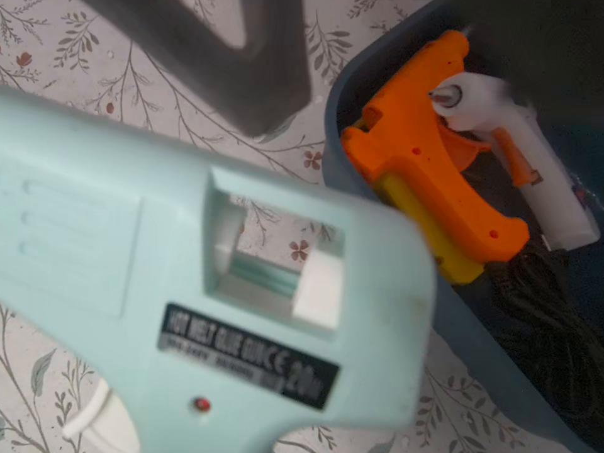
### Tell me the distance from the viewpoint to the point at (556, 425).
Roughly 23 cm from the viewpoint.

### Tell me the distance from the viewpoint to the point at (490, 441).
Roughly 28 cm from the viewpoint.

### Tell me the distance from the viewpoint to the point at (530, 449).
Roughly 28 cm from the viewpoint.

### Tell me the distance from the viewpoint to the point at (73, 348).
Roughly 6 cm from the viewpoint.

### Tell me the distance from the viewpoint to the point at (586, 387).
Roughly 28 cm from the viewpoint.

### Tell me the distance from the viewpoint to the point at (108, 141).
Roughly 6 cm from the viewpoint.

